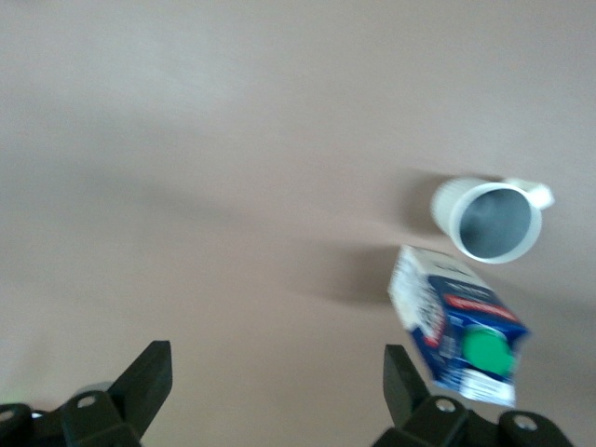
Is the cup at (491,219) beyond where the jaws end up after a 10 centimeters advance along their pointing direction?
Yes
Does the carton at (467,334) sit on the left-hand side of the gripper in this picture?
No
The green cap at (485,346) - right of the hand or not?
Yes
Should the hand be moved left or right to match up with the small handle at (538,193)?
right
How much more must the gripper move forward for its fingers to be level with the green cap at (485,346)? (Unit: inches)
Still 4.8 inches.
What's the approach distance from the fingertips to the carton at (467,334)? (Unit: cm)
Close to 12.8 centimeters.
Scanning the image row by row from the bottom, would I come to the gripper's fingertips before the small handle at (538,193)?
Yes.
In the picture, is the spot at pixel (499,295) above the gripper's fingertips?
Yes.
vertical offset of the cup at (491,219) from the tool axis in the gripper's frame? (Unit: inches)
Go 1.9 inches up.
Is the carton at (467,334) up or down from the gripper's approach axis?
It's down in the gripper's frame.
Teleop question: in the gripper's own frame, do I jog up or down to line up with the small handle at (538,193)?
Go up.
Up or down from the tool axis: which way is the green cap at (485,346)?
It's down.
